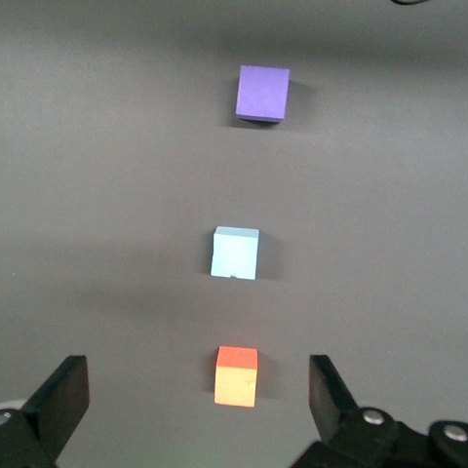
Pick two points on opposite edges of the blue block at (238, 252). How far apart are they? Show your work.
Actual span ≈ 6.2 cm
Edge pixels: (212, 251), (258, 254)
Span in the image = √((258 − 212)² + (254 − 251)²) = 46 px
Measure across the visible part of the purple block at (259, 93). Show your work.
Actual span ≈ 6.4 cm
Edge pixels: (237, 91), (287, 96)
Span in the image = √((287 − 237)² + (96 − 91)²) = 50 px
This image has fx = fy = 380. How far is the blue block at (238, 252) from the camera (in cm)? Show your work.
Distance from the camera = focal length × actual span / span in the image = 380 × 6.2 / 46 = 51.2 cm
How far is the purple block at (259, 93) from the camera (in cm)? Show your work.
Distance from the camera = focal length × actual span / span in the image = 380 × 6.4 / 50 = 48.6 cm
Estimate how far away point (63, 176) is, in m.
0.581
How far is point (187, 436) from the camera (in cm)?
65.4
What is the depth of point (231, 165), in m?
0.552
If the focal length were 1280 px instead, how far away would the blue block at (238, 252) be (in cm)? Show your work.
Distance from the camera = focal length × actual span / span in the image = 1280 × 6.2 / 46 = 172.5 cm
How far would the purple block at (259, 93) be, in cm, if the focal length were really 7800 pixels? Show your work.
Distance from the camera = focal length × actual span / span in the image = 7800 × 6.4 / 50 = 998.4 cm
